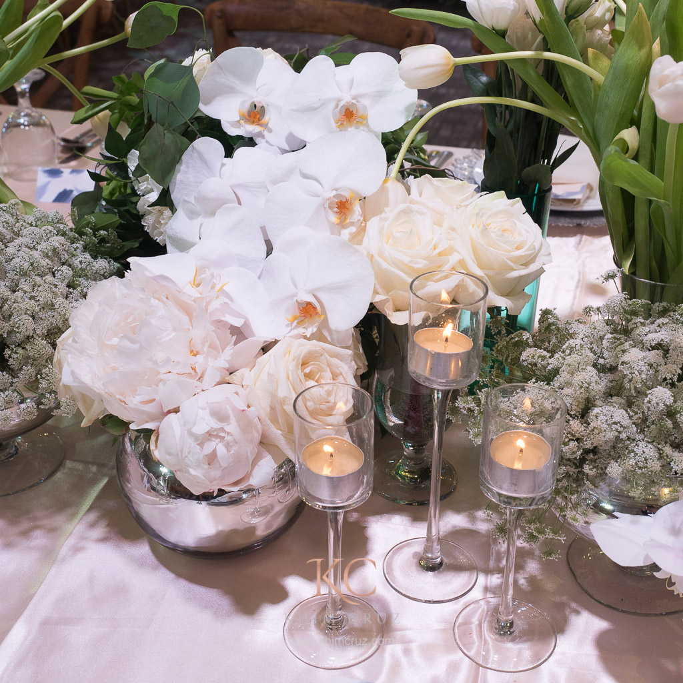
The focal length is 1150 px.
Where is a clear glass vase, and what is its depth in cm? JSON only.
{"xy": [404, 423], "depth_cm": 82.0}
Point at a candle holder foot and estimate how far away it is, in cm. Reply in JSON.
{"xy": [333, 639], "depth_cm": 73.3}
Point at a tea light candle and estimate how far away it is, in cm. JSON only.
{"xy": [520, 463], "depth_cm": 66.5}
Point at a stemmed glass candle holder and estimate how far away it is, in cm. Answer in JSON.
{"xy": [438, 371], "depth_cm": 71.7}
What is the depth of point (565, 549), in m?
0.801
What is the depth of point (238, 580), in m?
0.774
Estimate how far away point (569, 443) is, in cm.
70.8
